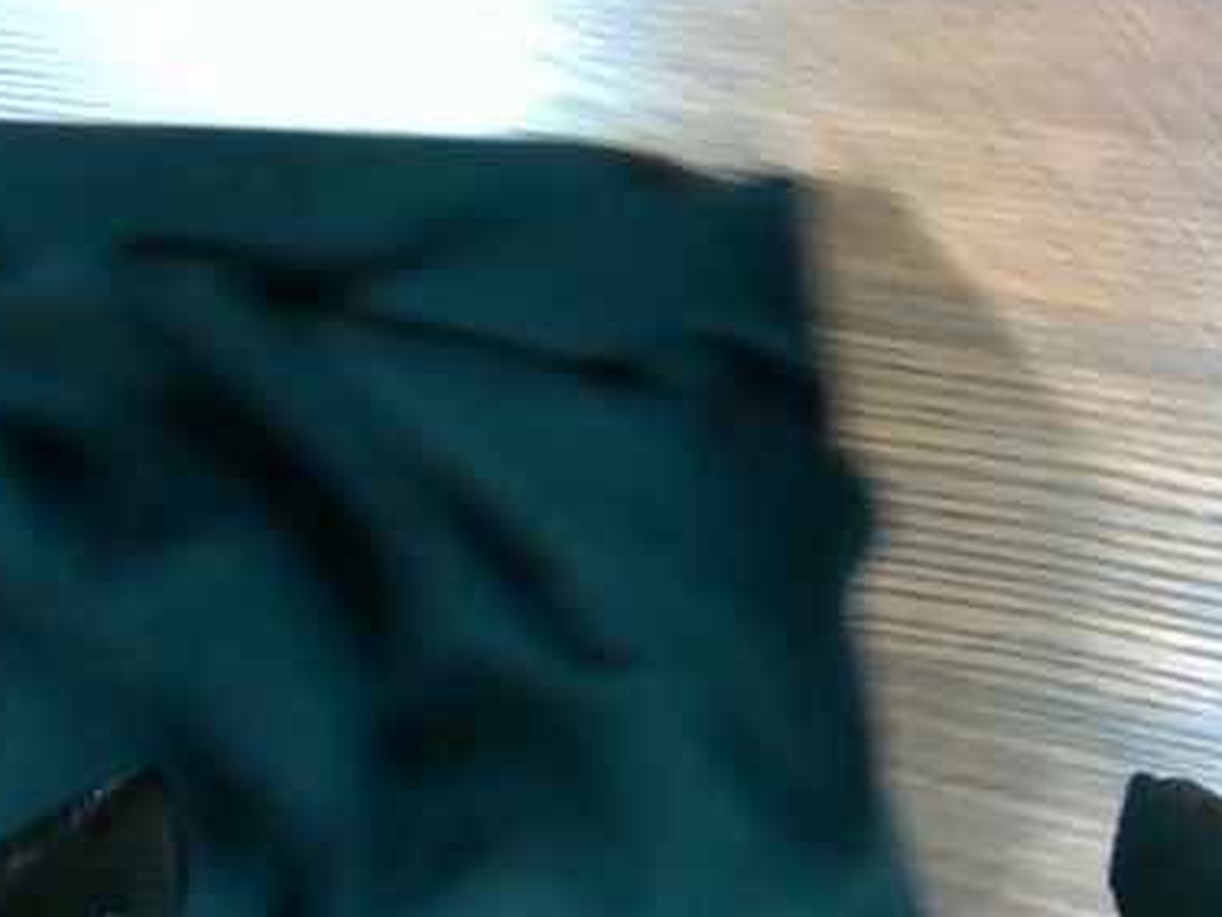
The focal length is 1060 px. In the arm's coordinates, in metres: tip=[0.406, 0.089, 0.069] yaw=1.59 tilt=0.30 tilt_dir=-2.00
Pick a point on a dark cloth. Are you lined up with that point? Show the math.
Dark cloth: at (261, 460)
Where the gripper would land: (804, 522)
Error right in the picture ≈ -0.097 m
Error up in the picture ≈ 0.002 m
Picture right, in the arm's axes = (cos(yaw), sin(yaw)) = (cos(1.59), sin(1.59)) = (-0.019, 1.000)
Picture up, in the arm's axes = (-sin(yaw), cos(yaw)) = (-1.000, -0.019)
Move = error right × picture right + error up × picture up = -0.097 × (-0.019, 1.000) + 0.002 × (-1.000, -0.019) = (0.000, -0.097) m
Goal = tip + move = (0.406, 0.089) + (0.000, -0.097) = (0.406, -0.008) m
Distance to move = √(0.000² + (-0.097)²) = 0.097 m
Lined up (within 0.02 m)? 0.097 ≥ 0.02, so no
